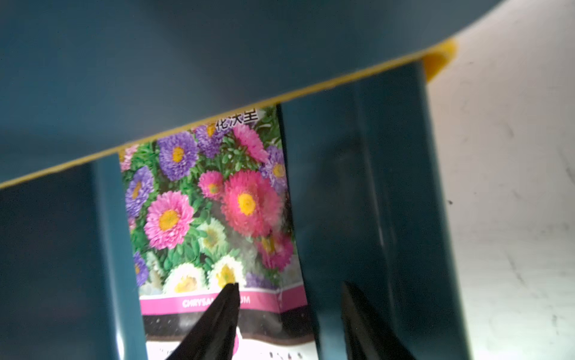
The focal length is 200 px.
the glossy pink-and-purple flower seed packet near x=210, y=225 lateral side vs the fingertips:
Left.
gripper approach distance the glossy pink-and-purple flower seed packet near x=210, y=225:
3 cm.
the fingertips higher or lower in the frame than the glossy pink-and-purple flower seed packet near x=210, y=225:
Lower.
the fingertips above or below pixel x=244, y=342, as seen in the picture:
Above.
